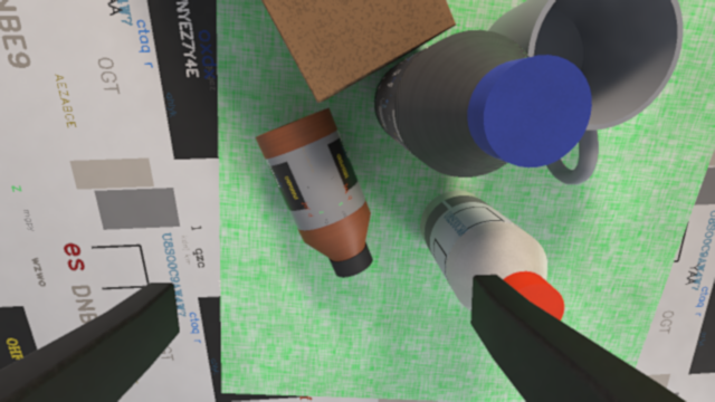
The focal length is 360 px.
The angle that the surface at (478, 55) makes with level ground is 64 degrees.
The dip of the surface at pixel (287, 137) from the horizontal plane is 6 degrees.
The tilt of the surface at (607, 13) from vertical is 1 degree.
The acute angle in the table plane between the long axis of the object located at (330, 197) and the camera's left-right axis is 69 degrees.
